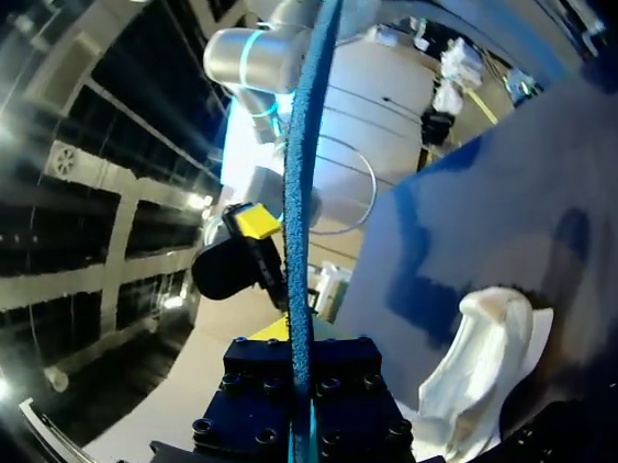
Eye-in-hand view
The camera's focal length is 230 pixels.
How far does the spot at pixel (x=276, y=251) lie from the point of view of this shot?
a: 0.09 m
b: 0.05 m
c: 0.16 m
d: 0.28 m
d
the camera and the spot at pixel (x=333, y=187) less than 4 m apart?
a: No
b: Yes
b
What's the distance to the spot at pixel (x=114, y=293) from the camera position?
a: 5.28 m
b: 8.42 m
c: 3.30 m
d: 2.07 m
c
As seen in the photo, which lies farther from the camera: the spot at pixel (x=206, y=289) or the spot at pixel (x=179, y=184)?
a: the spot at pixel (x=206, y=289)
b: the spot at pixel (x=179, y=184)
b
